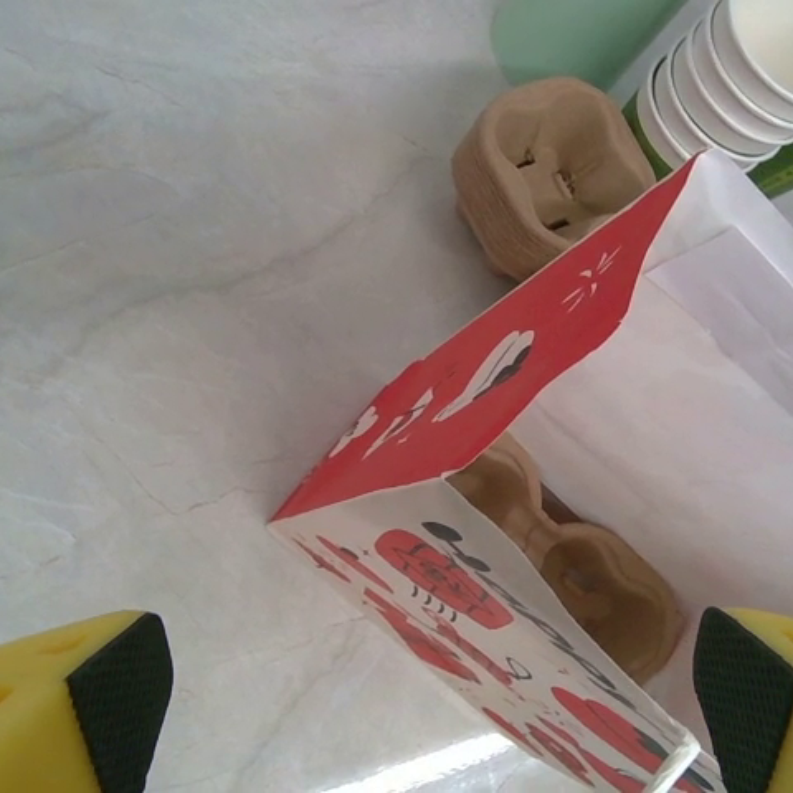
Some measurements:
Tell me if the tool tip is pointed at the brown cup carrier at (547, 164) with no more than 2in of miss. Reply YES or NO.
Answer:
NO
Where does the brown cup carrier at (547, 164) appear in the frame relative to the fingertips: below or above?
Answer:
above
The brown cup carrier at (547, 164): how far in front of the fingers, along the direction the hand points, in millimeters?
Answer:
372mm
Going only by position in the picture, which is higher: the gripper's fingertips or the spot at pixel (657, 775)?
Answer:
the gripper's fingertips
